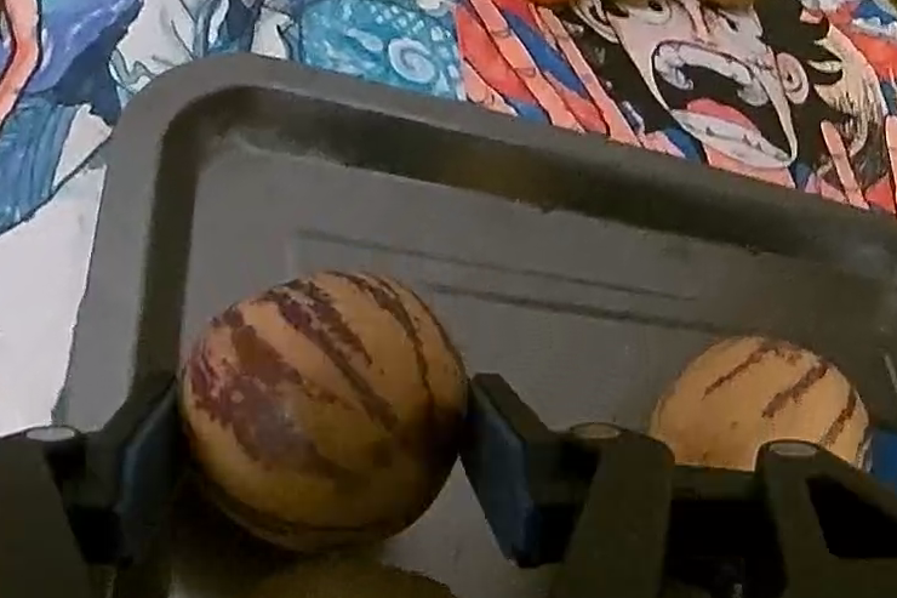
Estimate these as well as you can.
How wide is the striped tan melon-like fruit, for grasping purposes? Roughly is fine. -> Roughly 5 centimetres
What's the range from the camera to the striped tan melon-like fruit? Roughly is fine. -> Roughly 14 centimetres
